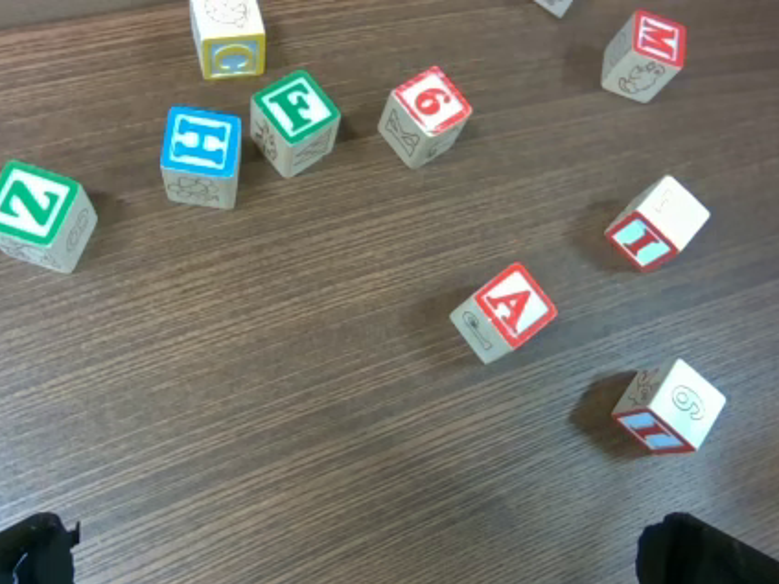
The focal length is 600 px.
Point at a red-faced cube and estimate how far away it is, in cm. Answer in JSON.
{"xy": [426, 111], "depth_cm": 27.2}
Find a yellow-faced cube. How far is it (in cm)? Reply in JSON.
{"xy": [225, 34], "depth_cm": 26.4}
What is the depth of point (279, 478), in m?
0.247
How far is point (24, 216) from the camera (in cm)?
22.4
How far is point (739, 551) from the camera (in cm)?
8.0
